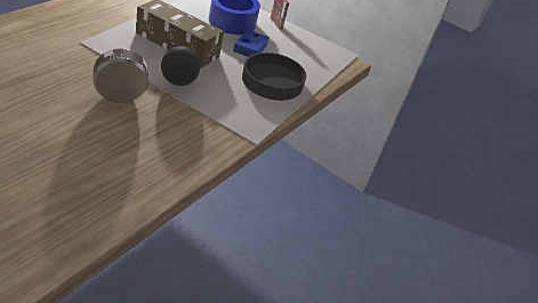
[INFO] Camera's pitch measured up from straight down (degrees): 50
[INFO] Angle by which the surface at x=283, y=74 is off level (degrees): 0
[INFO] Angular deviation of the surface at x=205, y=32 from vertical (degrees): 89
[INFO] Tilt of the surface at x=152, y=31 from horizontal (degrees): 90
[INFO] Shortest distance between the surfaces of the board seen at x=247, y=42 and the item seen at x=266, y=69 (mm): 16
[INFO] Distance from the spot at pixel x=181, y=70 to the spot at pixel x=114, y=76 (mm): 111
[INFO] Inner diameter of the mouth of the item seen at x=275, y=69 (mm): 107
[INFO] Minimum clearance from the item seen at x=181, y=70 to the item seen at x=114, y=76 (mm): 33
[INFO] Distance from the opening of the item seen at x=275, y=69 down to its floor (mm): 20
